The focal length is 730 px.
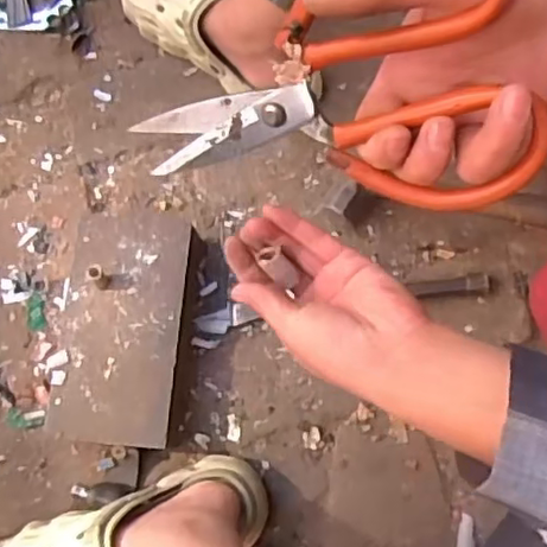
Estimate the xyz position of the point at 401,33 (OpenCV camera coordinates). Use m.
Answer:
(0.052, -0.097, 0.287)

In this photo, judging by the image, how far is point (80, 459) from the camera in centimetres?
74.9

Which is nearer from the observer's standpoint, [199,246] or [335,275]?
[335,275]

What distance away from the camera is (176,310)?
730 millimetres

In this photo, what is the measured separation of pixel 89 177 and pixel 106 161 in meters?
0.025

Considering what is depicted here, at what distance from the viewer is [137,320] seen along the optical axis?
28.45 inches

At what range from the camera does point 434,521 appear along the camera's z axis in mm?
732

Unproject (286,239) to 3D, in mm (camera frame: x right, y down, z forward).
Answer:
(8, -22, 454)

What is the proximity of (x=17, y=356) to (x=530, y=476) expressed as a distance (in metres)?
0.584

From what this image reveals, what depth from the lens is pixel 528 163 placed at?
0.970 feet

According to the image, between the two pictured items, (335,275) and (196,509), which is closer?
(335,275)

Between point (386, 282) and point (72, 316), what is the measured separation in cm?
40.2

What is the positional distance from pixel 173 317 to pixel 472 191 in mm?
458

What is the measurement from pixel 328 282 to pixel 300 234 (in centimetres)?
3.4

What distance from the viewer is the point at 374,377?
39.8 cm

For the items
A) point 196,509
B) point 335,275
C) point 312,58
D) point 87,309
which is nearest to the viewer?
point 312,58

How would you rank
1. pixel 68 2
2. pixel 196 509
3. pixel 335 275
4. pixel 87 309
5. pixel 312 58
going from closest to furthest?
pixel 312 58 < pixel 335 275 < pixel 196 509 < pixel 87 309 < pixel 68 2

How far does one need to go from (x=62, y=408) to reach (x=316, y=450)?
25.1 cm

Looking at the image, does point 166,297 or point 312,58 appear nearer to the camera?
point 312,58

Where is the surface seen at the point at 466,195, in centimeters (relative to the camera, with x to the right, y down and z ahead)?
(8.5, -3.5, 31.7)

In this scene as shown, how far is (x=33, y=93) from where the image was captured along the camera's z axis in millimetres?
823

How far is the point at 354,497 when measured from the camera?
0.743 m

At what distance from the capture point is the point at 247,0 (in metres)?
0.677
